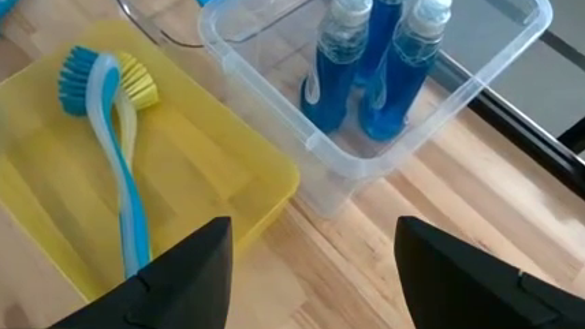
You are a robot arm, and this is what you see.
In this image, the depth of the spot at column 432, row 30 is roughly 348 mm.
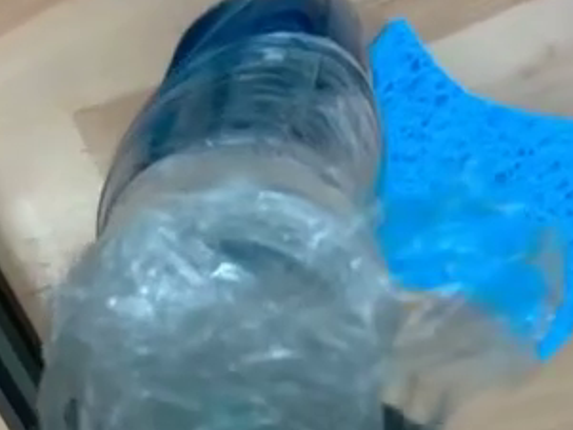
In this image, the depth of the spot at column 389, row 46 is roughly 192 mm.
